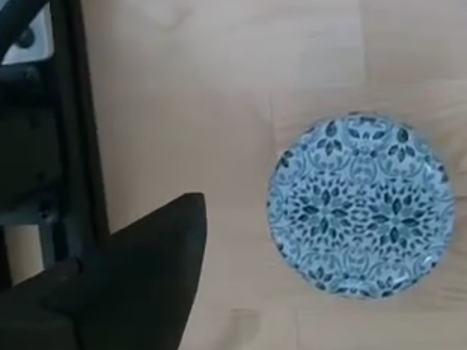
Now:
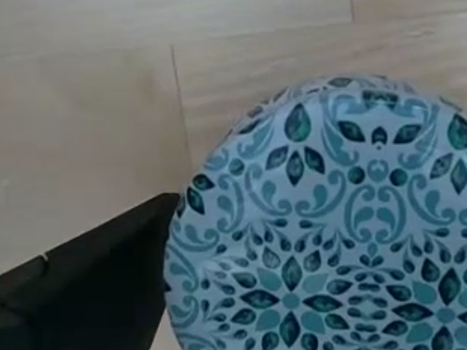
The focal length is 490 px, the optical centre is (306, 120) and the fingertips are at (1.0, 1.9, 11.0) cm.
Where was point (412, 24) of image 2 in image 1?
[397, 86]
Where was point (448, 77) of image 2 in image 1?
[416, 115]
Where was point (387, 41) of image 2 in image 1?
[383, 95]
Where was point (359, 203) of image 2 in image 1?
[356, 165]
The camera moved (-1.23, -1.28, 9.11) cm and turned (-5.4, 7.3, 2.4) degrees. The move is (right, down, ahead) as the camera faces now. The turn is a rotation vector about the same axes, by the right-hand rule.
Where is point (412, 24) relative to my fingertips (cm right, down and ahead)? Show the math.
In image 1: (397, 86)
Lens distortion: small
With the camera's turn undone = (397, 86) rotated by (5.4, -7.3, -2.4) degrees = (332, 37)
Parallax in x = 332 - 412 = -80 px
Pixels from centre = 332 - 306 = 26 px
Depth = (focal length × move right - pixels from centre × move ahead) / parallax = (490 × (-1.23) - 26 × 9.11) / (-80) = (-602.7 - 236.86) / (-80) = -839.56 / (-80) = 10.5 cm
Right of the camera = (x - centre x) × depth / focal length = (412 - 306) × 10.5 / 490 = 2.3 cm
Down from the camera = (y - centre y) × depth / focal length = (24 - 120) × 10.5 / 490 = -2.1 cm
From the fingertips = (right, down, depth) - fingertips = (2.3, -2.1, 10.5) - (1.0, 1.9, 11.0) = (1.3, -4.0, -0.5) cm
Would closing now pinch that exact spot? no
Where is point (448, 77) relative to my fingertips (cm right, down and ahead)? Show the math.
In image 1: (416, 115)
Lens distortion: small
With the camera's turn undone = (416, 115) rotated by (5.4, -7.3, -2.4) degrees = (351, 66)
Parallax in x = 351 - 448 = -97 px
Pixels from centre = 351 - 306 = 45 px
Depth = (focal length × move right - pixels from centre × move ahead) / parallax = (490 × (-1.23) - 45 × 9.11) / (-97) = (-602.7 - 409.95) / (-97) = -1012.65 / (-97) = 10.4 cm
Right of the camera = (x - centre x) × depth / focal length = (448 - 306) × 10.4 / 490 = 3.0 cm
Down from the camera = (y - centre y) × depth / focal length = (77 - 120) × 10.4 / 490 = -0.9 cm
From the fingertips = (right, down, depth) - fingertips = (3.0, -0.9, 10.4) - (1.0, 1.9, 11.0) = (2.0, -2.8, -0.6) cm
Would closing now pinch that exact spot? no
